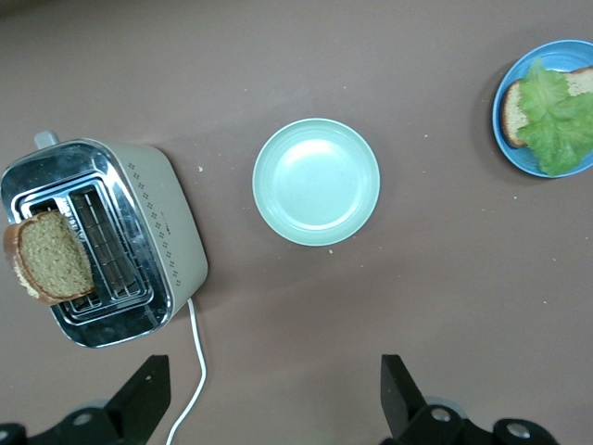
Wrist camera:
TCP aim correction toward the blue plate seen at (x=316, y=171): right 3.6 cm, then up 11.3 cm
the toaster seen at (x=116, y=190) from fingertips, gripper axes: left 20.3 cm, then up 8.2 cm, then forward 25.7 cm
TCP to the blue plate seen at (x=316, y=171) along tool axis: 42.4 cm
